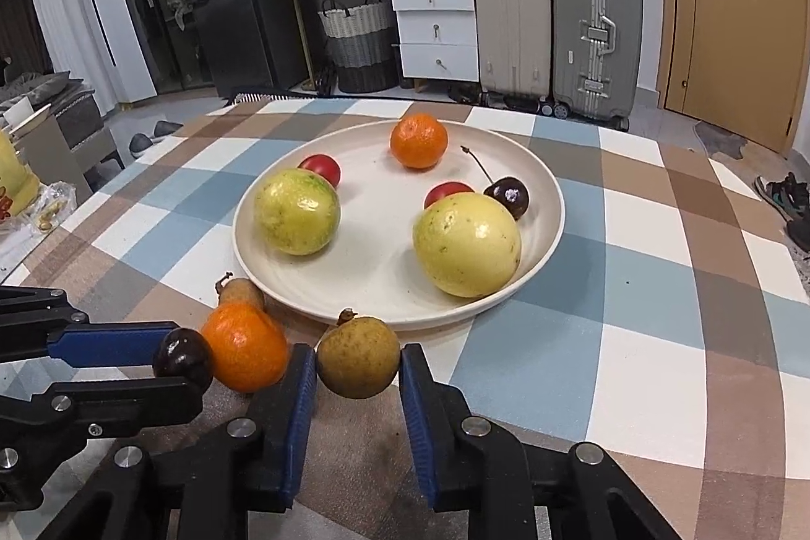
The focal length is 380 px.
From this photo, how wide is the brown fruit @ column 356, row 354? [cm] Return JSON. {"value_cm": 2.6}
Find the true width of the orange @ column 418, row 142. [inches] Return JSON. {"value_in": 1.5}
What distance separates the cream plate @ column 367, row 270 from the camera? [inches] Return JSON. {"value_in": 8.2}
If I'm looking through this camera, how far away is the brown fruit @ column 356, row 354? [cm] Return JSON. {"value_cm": 11.5}
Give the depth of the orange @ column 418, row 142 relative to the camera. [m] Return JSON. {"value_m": 0.251}
